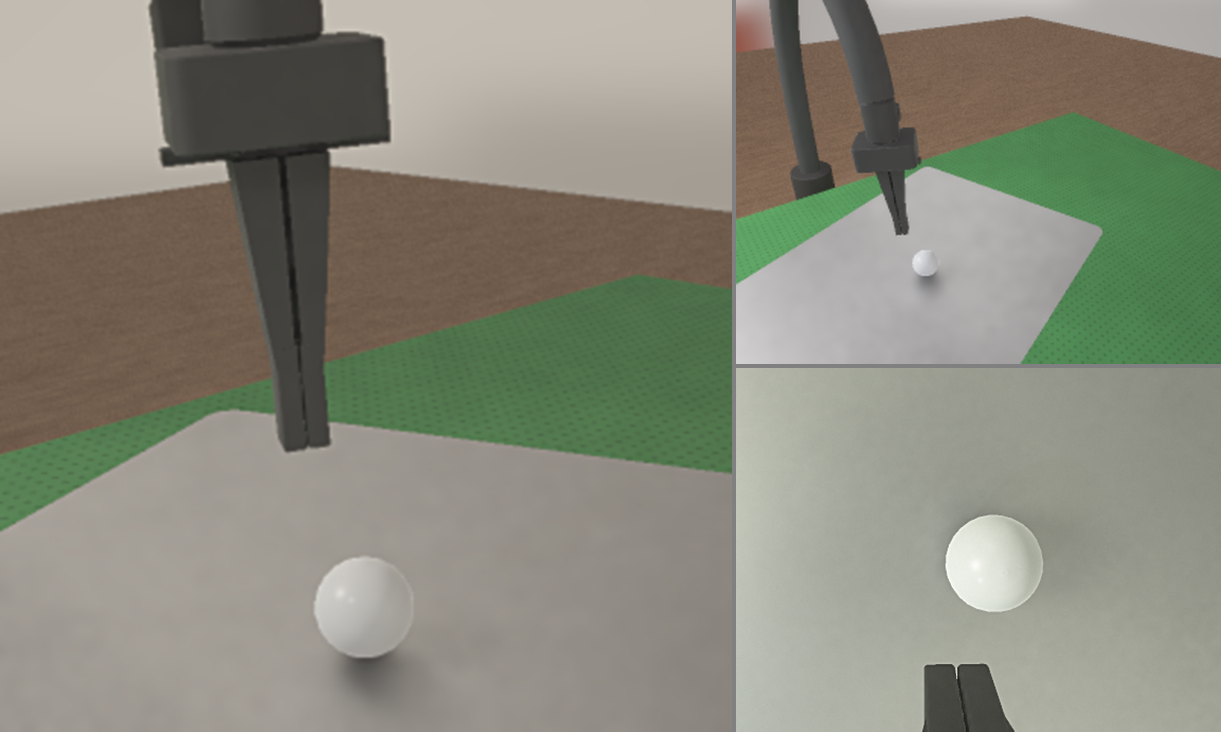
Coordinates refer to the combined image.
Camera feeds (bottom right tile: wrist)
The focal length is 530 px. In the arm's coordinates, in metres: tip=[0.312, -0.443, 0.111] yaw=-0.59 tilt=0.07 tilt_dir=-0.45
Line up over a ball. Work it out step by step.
Ball: pixel (995, 563)
Going straight down, the gripper lands at: (925, 602)
Gap right in the image ~ 0.025 m
Gap up in the image ~ 0.025 m
Image right, in the arm's axes = (cos(yaw), sin(yaw)) = (cos(-0.59), sin(-0.59)) = (0.831, -0.556)
Image up, in the arm's axes = (-sin(yaw), cos(yaw)) = (0.556, 0.831)
Move = gap right * image right + gap up * image up = 0.025 * (0.831, -0.556) + 0.025 * (0.556, 0.831) = (0.035, 0.007) m
New position = tip + move = (0.312, -0.443) + (0.035, 0.007) = (0.347, -0.436) m
Length of the move = sqrt(0.035**2 + 0.007**2) = 0.036 m
Lined up before moving (within 0.02 m)? 0.036 >= 0.02, so no
